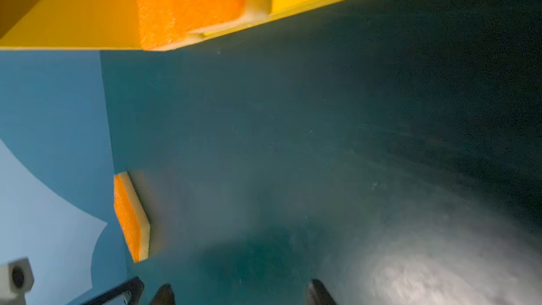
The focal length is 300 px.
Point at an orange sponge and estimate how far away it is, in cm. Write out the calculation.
Location: (130, 213)
Edges: (117, 175), (146, 257)
Apparent span = sqrt((146 - 117)^2 + (257 - 175)^2) = 87 px
Physical span: about 13.0 cm
Depth = focal length * physical span / apparent span = 300 * 13.0 / 87 = 44.8 cm
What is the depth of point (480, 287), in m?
0.100
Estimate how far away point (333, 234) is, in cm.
14.9
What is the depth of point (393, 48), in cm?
11.3
